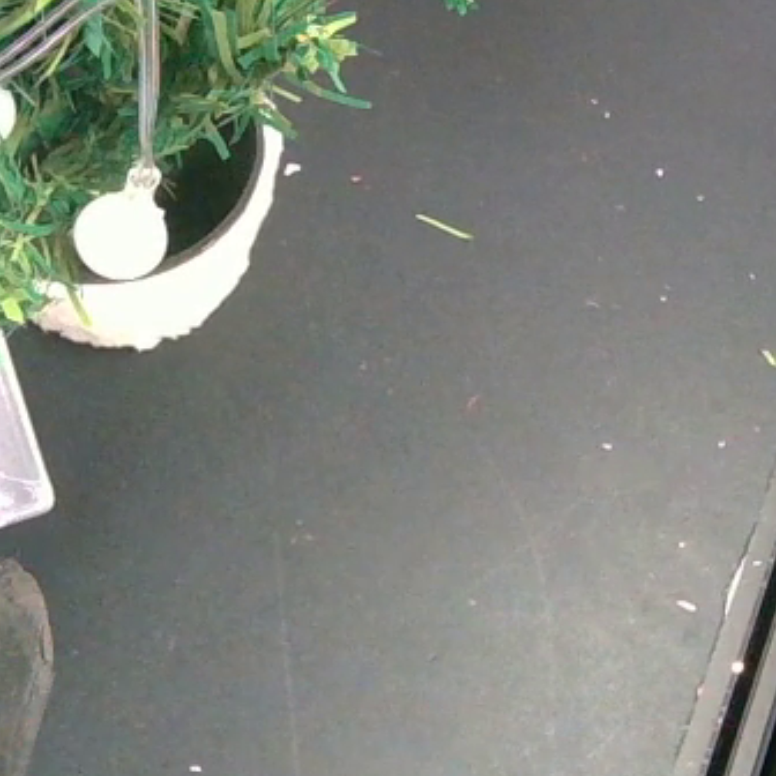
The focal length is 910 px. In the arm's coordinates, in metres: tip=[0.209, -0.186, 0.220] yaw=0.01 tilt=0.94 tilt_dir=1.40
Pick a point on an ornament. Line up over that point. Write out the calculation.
Ornament: pixel (121, 234)
Spot straight below the gripper: (315, 711)
Offset right in the image ≈ -0.052 m
Offset up in the image ≈ 0.067 m
Image right, in the arm's axes = (cos(yaw), sin(yaw)) = (cos(0.01), sin(0.01)) = (1.000, 0.010)
Image up, in the arm's axes = (-sin(yaw), cos(yaw)) = (-0.010, 1.000)
Move = offset right · image right + offset up · image up = -0.052 · (1.000, 0.010) + 0.067 · (-0.010, 1.000) = (-0.053, 0.066) m
New position = tip + move = (0.209, -0.186) + (-0.053, 0.066) = (0.156, -0.120) m
Distance to move = √((-0.053)² + 0.066²) = 0.085 m
Lined up to begin with (within 0.02 m)? 0.085 ≥ 0.02, so no
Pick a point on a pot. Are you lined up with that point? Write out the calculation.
Pot: pixel (218, 206)
Spot straight below the gripper: (315, 711)
Offset right in the image ≈ -0.047 m
Offset up in the image ≈ 0.136 m
Image right, in the arm's axes = (cos(yaw), sin(yaw)) = (cos(0.01), sin(0.01)) = (1.000, 0.010)
Image up, in the arm's axes = (-sin(yaw), cos(yaw)) = (-0.010, 1.000)
Move = offset right · image right + offset up · image up = -0.047 · (1.000, 0.010) + 0.136 · (-0.010, 1.000) = (-0.048, 0.136) m
New position = tip + move = (0.209, -0.186) + (-0.048, 0.136) = (0.161, -0.050) m
Distance to move = √((-0.048)² + 0.136²) = 0.144 m
Lined up (within 0.02 m)? 0.144 ≥ 0.02, so no
